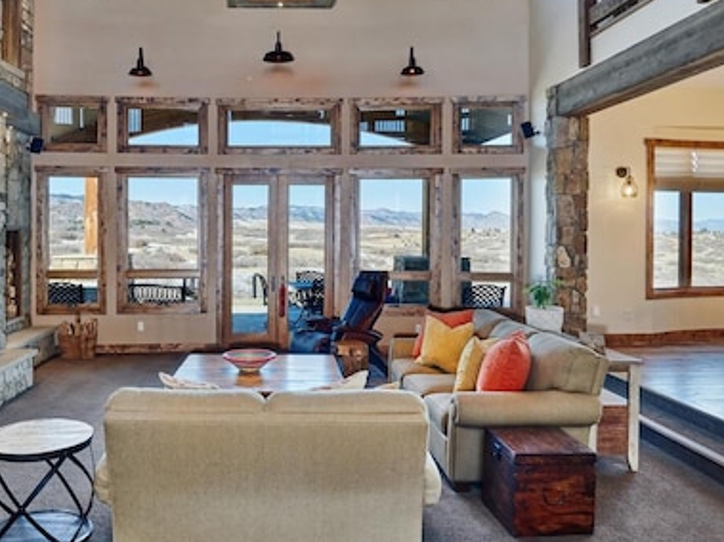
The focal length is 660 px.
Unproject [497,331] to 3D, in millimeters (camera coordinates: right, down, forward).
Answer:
(930, 417, 4884)

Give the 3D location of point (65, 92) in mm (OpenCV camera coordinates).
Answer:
(-3539, -2139, 7452)

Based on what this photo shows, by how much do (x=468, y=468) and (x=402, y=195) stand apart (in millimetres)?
4835

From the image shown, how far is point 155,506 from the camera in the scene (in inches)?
103

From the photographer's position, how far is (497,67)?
8.25m

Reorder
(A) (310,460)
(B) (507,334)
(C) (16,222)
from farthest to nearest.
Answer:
(C) (16,222) → (B) (507,334) → (A) (310,460)

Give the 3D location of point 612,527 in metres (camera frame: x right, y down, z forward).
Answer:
(1.24, 1.29, 3.64)

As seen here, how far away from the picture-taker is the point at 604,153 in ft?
25.0

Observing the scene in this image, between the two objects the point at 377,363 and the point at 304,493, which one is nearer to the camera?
the point at 304,493

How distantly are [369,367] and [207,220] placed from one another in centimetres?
269

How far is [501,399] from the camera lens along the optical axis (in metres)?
3.86

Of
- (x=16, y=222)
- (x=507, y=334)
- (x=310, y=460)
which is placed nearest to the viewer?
(x=310, y=460)

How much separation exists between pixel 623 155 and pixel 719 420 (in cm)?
365

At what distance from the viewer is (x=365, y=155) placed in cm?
817

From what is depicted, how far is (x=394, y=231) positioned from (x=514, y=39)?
2725mm

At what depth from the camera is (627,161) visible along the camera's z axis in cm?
773

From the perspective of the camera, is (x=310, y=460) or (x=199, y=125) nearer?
(x=310, y=460)

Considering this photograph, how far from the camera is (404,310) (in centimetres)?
841

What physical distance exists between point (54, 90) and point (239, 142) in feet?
7.55

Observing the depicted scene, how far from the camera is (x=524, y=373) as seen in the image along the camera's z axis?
4.04 m

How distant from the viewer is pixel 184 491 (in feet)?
8.52

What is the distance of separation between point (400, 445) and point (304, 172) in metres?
5.81
